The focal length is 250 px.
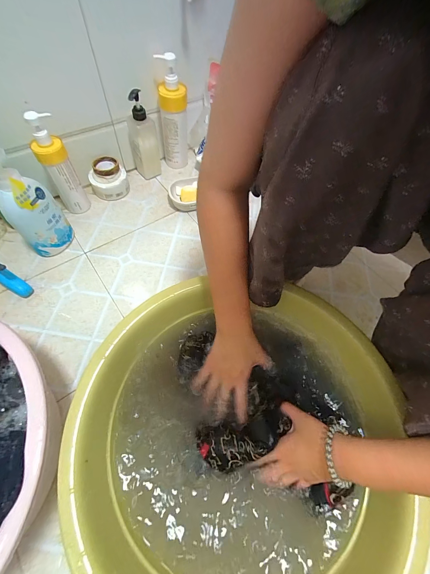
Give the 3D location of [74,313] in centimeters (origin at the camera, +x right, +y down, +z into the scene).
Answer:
(-31.7, 6.0, 55.9)

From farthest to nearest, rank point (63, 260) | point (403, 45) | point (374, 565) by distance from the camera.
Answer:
point (63, 260), point (374, 565), point (403, 45)

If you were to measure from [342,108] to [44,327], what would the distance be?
0.63 m

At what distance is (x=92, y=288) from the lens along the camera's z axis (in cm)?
59.2

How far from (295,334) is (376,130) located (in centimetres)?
34.4

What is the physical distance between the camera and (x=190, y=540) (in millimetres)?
324

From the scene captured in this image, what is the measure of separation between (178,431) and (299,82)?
0.44m

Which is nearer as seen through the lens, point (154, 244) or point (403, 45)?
point (403, 45)

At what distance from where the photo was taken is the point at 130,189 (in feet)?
2.54

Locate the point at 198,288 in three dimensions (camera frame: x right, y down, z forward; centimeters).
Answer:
(-2.8, 0.2, 43.1)

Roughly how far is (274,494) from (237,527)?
2.61 inches

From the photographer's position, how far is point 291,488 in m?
0.37

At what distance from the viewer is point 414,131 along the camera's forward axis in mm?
163

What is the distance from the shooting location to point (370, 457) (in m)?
0.29

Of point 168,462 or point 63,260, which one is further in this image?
point 63,260

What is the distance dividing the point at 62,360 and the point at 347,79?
600mm

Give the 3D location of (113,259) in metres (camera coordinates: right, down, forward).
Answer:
(-0.262, -0.069, 0.638)

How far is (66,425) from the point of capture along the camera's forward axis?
1.027ft

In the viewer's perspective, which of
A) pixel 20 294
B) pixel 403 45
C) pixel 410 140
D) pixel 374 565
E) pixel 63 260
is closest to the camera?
pixel 403 45

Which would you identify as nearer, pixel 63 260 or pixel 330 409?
pixel 330 409

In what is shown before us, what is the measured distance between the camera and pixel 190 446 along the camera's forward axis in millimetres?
372

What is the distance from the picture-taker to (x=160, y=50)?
1005mm

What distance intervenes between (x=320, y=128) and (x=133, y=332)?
1.127ft
